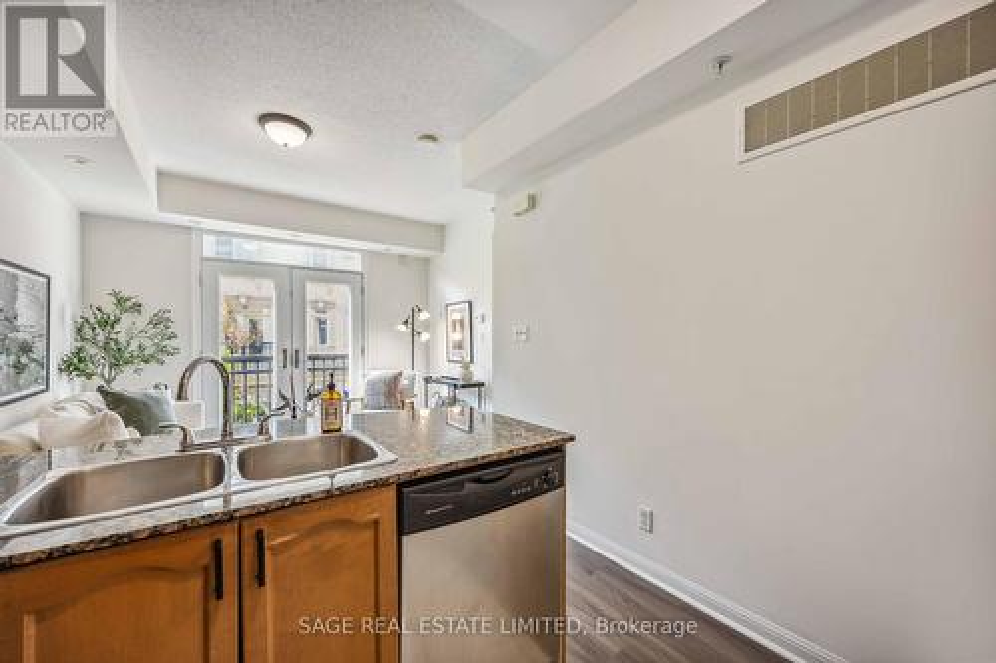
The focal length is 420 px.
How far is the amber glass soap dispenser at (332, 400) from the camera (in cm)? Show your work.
Edges: (330, 375), (332, 433)
Physical span: about 22.5 cm
Span in pixels = sqrt((332 - 330)^2 + (433 - 375)^2) = 58 px
Depth = focal length * physical span / span in pixels = 420 * 22.5 / 58 = 162.9 cm
